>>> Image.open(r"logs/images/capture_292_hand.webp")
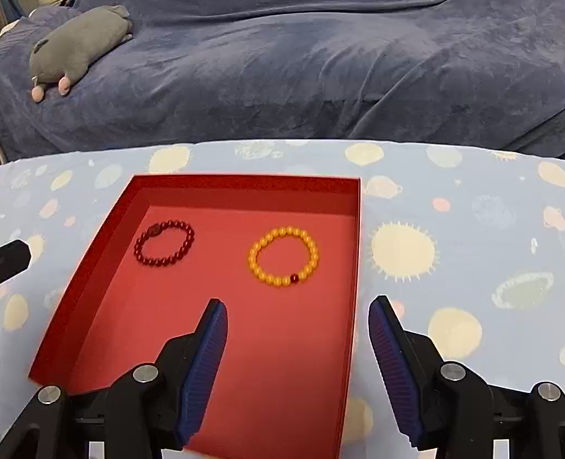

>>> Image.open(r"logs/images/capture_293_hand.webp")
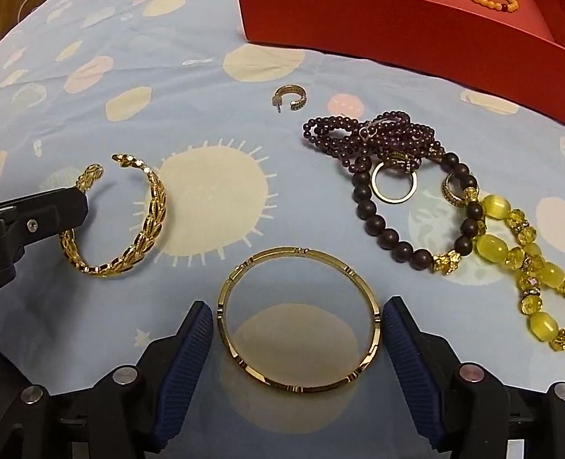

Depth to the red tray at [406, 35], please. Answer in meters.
0.160 meters
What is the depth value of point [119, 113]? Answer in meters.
0.193 meters
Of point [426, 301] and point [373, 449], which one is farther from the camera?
point [426, 301]
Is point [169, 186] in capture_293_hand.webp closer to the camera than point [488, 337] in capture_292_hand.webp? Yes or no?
yes
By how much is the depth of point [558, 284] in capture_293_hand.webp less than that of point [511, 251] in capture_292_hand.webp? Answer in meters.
0.174 meters
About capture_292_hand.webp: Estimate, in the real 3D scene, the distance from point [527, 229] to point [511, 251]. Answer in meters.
0.041 meters
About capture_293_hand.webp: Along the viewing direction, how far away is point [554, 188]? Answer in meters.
0.135 meters
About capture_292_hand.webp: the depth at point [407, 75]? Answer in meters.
0.703 meters
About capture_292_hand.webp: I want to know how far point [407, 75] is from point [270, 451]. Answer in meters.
0.780 meters
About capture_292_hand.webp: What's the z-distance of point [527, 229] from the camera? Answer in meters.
0.293 meters
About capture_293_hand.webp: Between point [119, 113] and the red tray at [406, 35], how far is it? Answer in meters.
0.180 meters
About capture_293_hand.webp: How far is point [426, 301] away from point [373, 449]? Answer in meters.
0.059 meters
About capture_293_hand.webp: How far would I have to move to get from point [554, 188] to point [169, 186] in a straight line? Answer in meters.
0.196 meters
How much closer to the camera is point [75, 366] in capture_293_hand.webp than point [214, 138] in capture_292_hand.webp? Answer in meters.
0.756 meters
